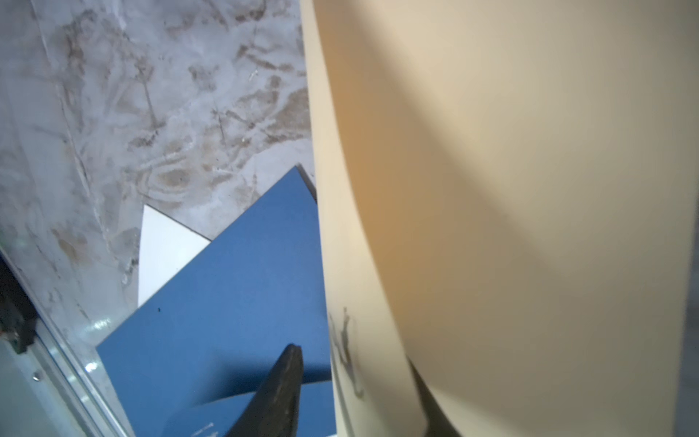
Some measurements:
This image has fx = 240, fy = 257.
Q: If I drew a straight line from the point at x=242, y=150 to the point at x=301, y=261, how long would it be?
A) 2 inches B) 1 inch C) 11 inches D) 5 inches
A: A
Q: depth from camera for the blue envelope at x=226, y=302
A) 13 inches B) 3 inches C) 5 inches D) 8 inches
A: C
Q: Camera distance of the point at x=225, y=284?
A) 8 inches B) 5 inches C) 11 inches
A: B
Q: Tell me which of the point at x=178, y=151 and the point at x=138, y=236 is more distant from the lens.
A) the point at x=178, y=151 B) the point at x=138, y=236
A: B
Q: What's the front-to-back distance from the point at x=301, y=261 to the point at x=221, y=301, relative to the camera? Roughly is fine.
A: 1 inch
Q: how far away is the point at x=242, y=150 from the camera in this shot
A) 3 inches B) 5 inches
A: B
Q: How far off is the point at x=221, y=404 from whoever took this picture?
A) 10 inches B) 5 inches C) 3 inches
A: B
